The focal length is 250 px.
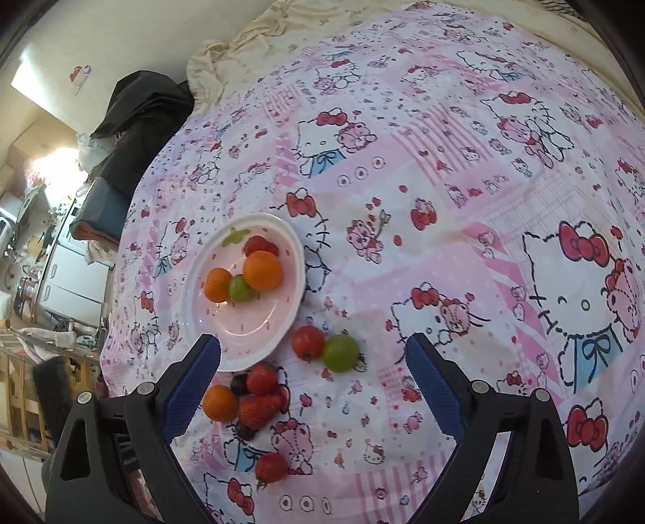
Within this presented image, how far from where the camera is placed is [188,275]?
33.1 centimetres

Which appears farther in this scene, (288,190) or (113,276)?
(113,276)

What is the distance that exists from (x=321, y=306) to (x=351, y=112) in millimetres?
274

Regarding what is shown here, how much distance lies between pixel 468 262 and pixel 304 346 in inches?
6.06

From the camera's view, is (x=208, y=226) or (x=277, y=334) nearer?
(x=277, y=334)

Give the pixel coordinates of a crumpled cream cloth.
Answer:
(250, 44)

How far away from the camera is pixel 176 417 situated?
6.3cm

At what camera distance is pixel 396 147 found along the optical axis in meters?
0.24

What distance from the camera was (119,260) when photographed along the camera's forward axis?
0.44m

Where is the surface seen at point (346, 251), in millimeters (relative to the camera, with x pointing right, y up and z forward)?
(34, 17, 247)

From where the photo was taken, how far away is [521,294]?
0.14 m

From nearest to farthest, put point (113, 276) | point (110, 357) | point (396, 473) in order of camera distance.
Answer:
point (396, 473) < point (110, 357) < point (113, 276)

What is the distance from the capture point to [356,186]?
25.5cm

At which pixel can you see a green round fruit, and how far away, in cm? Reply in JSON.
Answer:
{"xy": [341, 353], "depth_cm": 19.2}

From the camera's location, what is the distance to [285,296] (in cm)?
26.8

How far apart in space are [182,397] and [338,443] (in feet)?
0.52

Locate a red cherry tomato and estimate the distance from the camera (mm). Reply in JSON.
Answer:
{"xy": [308, 343], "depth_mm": 206}

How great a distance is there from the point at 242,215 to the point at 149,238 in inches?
10.81

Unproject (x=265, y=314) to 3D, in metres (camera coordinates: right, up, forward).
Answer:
(-0.054, -0.053, 0.276)

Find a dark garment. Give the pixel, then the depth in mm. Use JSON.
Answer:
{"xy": [136, 117], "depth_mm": 765}

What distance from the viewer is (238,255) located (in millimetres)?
333
